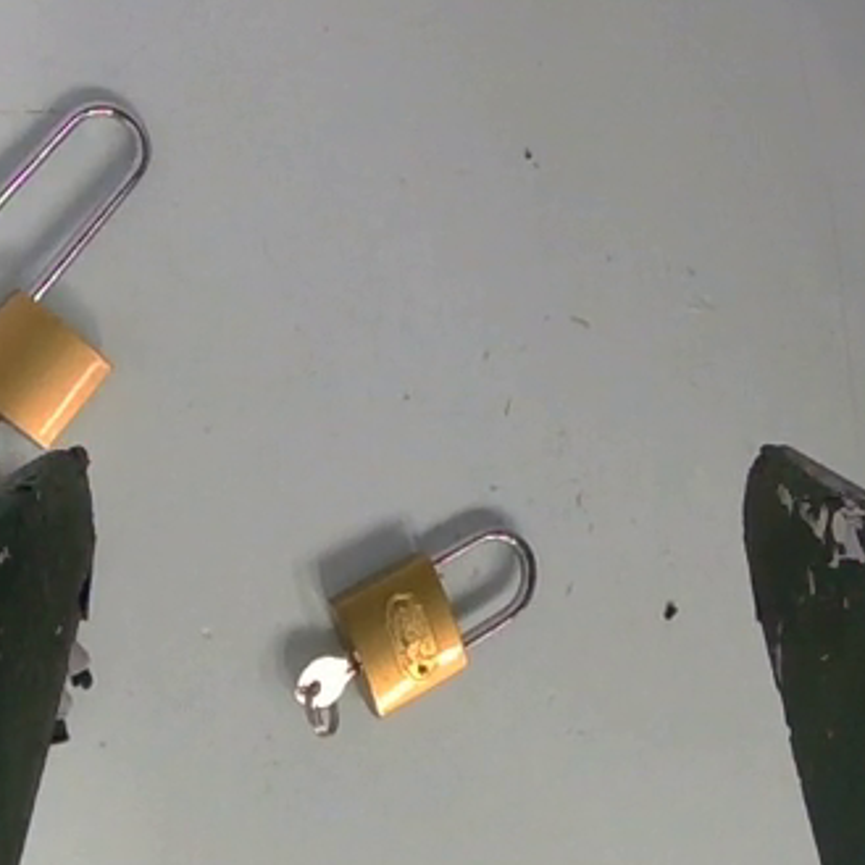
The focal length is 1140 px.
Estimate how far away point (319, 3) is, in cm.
31.4
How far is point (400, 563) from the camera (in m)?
0.323
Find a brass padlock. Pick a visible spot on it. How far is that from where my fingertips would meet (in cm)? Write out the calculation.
Where the fingertips would meet: pixel (416, 481), depth ~ 14.9 cm
Brass padlock: pixel (408, 642), depth ~ 31.5 cm
Forward = object depth - fingertip depth = 31.5 - 14.9 = 16.6 cm
Right of the fingertips ~ -0.4 cm
Down from the fingertips ~ 6.6 cm
Straight-line distance = sqrt(forward**2 + right**2 + down**2) = sqrt(16.6**2 + (-0.4)**2 + 6.6**2) = 17.9 cm
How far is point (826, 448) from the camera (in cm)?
41.2
